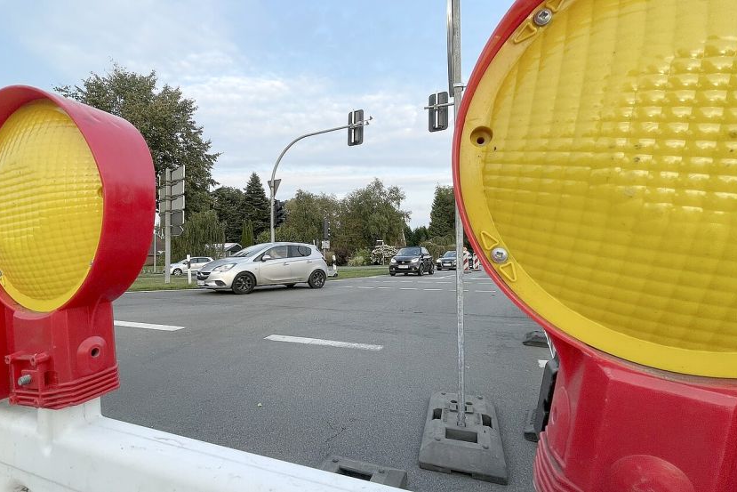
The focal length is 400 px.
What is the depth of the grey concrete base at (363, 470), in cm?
170.2
